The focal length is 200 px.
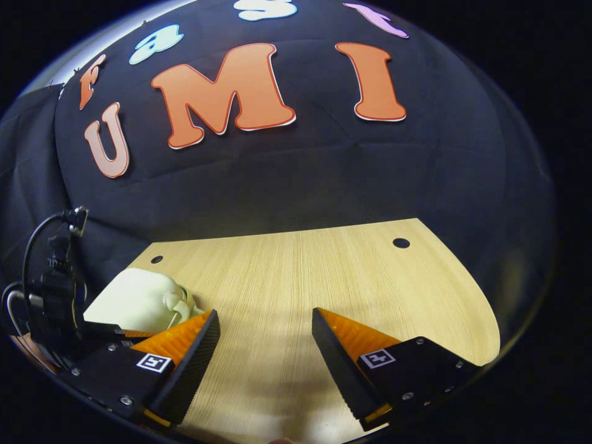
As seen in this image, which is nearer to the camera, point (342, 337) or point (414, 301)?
point (342, 337)

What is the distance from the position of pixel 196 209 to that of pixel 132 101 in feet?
1.65

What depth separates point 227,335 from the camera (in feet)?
1.06

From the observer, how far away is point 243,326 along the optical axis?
34.6 centimetres

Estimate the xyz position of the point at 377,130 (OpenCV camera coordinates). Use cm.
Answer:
(22.9, -27.5, 45.0)

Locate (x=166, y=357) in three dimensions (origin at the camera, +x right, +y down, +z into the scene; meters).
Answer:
(-0.059, 0.076, 0.058)

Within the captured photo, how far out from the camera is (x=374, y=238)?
0.58 meters

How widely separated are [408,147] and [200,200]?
0.66 metres

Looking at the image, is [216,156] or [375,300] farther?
[216,156]

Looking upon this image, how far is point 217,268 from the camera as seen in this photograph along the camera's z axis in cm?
53.0

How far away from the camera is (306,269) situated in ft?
1.64

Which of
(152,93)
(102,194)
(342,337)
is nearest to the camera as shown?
(342,337)

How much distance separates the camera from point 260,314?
0.38 meters

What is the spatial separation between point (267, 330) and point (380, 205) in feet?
1.69

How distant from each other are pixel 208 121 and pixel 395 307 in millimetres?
671

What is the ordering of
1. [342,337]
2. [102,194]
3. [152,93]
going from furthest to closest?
1. [102,194]
2. [152,93]
3. [342,337]

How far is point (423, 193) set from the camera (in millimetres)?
560

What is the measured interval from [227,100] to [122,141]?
1.324 ft

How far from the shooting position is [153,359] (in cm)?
5.3

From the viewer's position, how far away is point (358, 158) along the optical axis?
0.50 metres

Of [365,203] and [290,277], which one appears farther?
[365,203]

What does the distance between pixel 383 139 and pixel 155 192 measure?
0.73 meters

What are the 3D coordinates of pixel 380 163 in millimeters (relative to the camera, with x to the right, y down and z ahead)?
(246, -186, 511)
